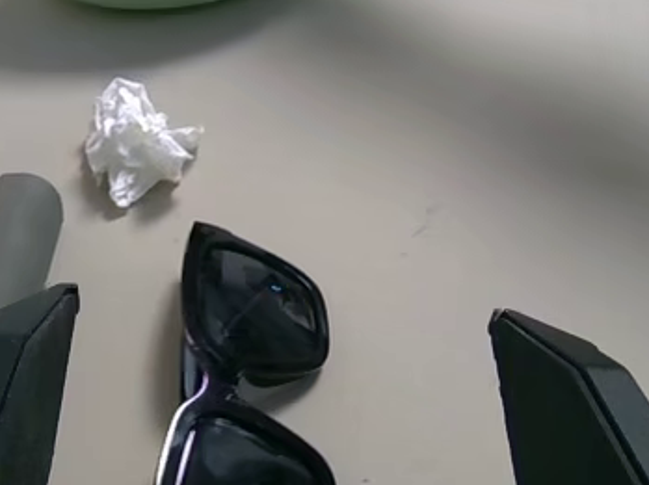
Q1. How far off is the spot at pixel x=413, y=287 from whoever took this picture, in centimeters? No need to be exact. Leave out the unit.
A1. 28

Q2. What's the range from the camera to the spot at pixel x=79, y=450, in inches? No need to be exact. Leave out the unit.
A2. 9

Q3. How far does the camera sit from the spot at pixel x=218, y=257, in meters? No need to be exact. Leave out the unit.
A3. 0.26

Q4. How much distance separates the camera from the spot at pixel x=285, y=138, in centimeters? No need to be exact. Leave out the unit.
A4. 35

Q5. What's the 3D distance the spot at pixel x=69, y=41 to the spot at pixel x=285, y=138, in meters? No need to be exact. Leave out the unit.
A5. 0.16

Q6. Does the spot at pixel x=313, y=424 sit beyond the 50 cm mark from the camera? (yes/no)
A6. No

